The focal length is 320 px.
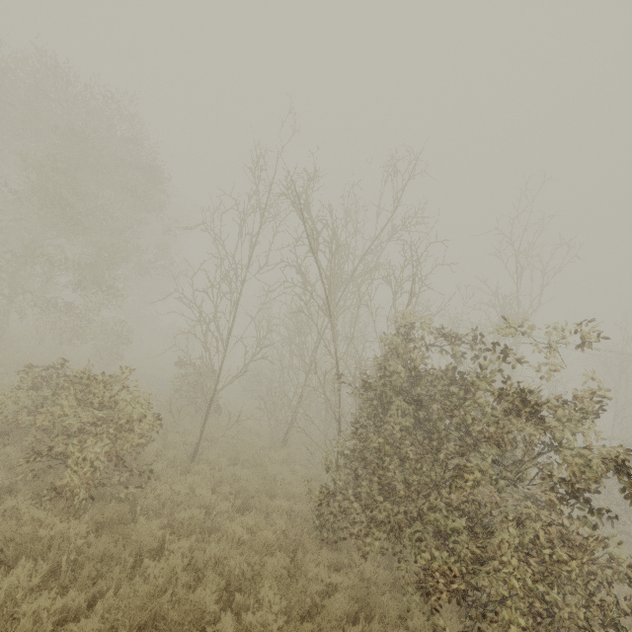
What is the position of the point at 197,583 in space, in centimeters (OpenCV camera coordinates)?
(-204, 461, 546)

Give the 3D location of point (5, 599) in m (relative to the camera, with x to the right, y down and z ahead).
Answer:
(-4.11, 3.76, 4.18)

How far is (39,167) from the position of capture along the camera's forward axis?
12.9m

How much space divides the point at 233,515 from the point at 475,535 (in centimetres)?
566

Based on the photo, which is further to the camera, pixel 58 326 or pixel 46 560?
pixel 58 326

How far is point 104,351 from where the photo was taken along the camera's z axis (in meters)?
18.3

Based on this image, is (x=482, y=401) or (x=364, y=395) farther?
(x=364, y=395)

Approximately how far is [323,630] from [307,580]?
1.65m

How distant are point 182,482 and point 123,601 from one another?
14.6ft

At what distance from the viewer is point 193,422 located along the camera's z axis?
44.8 ft

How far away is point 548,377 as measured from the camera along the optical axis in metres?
5.29

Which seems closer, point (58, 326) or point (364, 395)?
point (364, 395)

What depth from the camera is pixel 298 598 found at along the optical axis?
5645 mm

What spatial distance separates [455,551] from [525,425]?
275 centimetres

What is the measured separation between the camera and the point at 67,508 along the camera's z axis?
6.35 meters

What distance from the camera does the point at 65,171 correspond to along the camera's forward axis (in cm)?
1316

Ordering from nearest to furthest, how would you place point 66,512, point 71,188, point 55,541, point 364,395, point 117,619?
1. point 117,619
2. point 55,541
3. point 66,512
4. point 364,395
5. point 71,188

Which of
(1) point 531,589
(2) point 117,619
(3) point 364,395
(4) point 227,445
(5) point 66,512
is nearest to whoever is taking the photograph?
(2) point 117,619

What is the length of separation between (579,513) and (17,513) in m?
23.8

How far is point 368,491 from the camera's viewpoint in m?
6.98

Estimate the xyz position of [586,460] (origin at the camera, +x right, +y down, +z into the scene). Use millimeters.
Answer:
(3960, 2121, 4633)

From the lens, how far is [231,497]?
350 inches

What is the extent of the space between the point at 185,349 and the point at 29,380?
2777 centimetres
